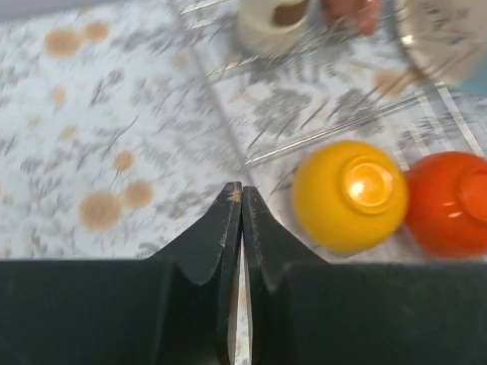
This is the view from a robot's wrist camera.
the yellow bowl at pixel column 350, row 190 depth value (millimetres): 343
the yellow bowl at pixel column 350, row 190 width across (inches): 4
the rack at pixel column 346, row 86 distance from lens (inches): 19
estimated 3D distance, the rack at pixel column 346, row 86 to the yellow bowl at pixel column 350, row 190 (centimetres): 17
